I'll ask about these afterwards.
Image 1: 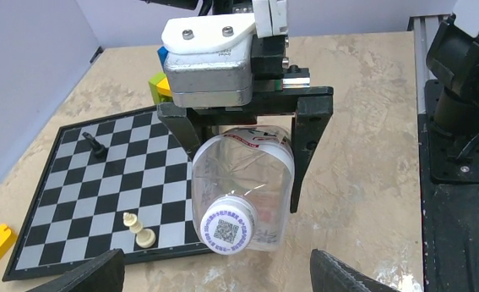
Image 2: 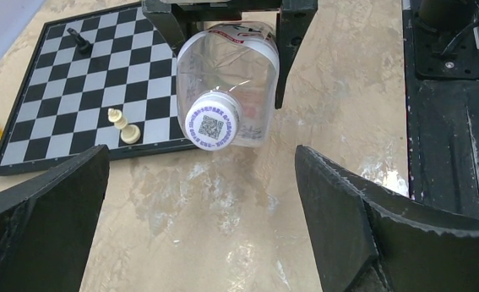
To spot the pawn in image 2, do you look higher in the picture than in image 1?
yes
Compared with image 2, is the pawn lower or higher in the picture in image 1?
lower
